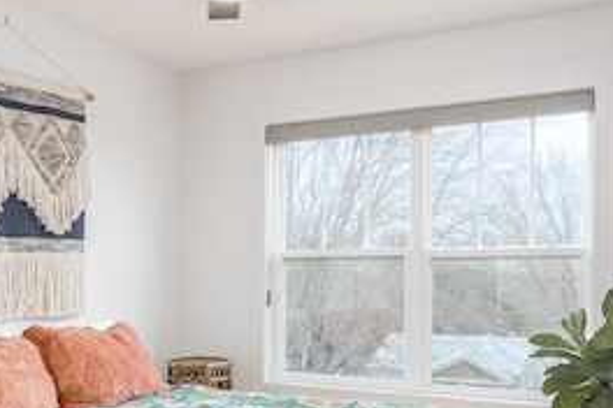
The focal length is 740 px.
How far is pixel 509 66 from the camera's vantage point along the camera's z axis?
397 centimetres

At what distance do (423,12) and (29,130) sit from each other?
2.08 m

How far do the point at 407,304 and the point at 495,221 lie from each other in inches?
26.5

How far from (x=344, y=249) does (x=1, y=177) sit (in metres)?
1.92

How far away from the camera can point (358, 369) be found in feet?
14.2

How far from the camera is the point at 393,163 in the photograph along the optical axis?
4.35 m

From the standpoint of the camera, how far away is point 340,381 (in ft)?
14.2

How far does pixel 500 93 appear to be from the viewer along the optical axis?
397 centimetres

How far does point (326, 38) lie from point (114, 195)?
4.98 ft

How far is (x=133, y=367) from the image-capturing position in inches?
139

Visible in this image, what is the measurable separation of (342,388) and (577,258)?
1503 millimetres

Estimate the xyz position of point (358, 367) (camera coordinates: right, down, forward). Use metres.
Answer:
(0.31, 0.98, 4.33)

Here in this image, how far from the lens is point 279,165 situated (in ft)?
15.5

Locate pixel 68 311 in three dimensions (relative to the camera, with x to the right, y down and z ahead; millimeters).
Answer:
(-1280, 592, 3996)

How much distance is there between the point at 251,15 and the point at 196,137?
121 cm

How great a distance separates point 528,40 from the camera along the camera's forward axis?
3951 millimetres

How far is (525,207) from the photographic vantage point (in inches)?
157

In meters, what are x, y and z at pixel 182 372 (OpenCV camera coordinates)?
(-0.73, 1.00, 4.33)
